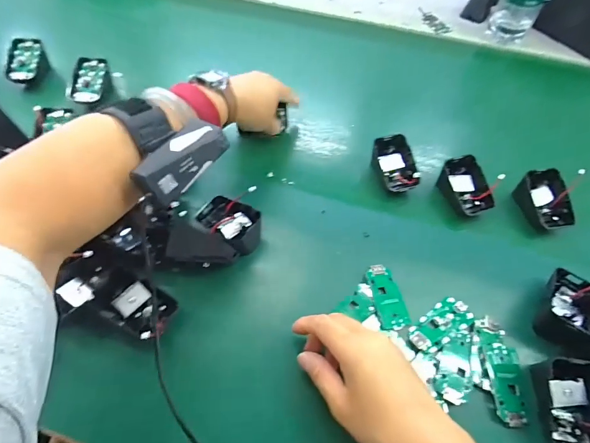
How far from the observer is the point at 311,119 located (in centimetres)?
87.7

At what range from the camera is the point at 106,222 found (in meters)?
0.242

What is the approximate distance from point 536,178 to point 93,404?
0.506m

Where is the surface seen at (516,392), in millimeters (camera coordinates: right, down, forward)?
(191, 147, 297)

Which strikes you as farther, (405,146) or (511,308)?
(405,146)

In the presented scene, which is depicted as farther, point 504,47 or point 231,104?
point 504,47

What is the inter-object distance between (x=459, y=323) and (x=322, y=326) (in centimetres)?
14.3

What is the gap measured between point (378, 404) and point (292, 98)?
14.05 inches

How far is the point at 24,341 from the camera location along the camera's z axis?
0.158 meters

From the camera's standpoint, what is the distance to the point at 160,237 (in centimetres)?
35.2

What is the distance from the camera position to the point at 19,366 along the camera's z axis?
0.149 m

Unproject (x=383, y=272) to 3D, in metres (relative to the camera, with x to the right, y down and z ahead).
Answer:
(0.090, 0.051, 0.348)

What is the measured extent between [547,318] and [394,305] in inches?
5.29

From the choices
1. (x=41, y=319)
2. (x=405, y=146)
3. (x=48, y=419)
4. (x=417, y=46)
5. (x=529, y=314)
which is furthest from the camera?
(x=417, y=46)

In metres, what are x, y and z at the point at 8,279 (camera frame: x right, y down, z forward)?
(-0.138, 0.028, 0.166)

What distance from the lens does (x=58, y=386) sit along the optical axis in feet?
0.983

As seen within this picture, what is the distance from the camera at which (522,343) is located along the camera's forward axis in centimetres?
33.2

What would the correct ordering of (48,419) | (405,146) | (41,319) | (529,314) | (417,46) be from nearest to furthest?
1. (41,319)
2. (48,419)
3. (529,314)
4. (405,146)
5. (417,46)

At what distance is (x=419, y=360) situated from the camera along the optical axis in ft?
1.011

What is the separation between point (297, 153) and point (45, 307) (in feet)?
1.102

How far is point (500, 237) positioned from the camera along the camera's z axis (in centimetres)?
39.7

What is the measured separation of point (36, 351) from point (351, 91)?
79.7 centimetres

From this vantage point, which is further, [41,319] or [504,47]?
[504,47]
